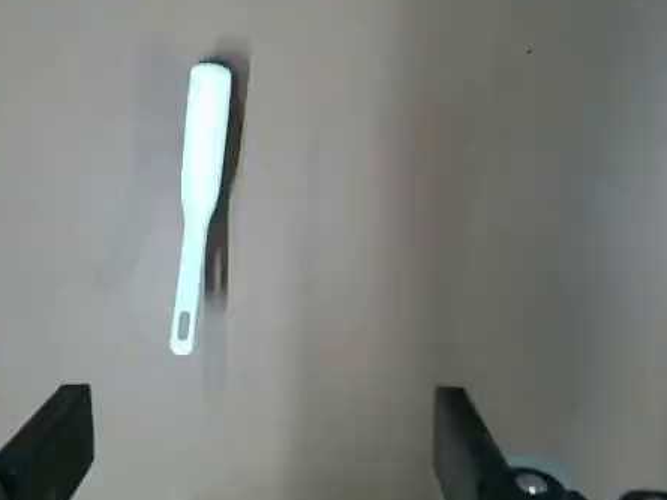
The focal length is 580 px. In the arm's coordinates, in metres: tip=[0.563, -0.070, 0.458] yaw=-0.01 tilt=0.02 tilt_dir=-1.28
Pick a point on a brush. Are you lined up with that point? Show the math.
Brush: pixel (198, 192)
Spot straight below the gripper: (294, 190)
Offset right in the image ~ -0.093 m
Offset up in the image ~ 0.003 m
Image right, in the arm's axes = (cos(yaw), sin(yaw)) = (cos(-0.01), sin(-0.01)) = (1.000, -0.010)
Image up, in the arm's axes = (-sin(yaw), cos(yaw)) = (0.010, 1.000)
Move = offset right * image right + offset up * image up = -0.093 * (1.000, -0.010) + 0.003 * (0.010, 1.000) = (-0.093, 0.004) m
Target = tip + move = (0.563, -0.070) + (-0.093, 0.004) = (0.470, -0.066) m
Distance to move = sqrt((-0.093)**2 + 0.004**2) = 0.093 m
Lined up (within 0.02 m)? 0.093 >= 0.02, so no
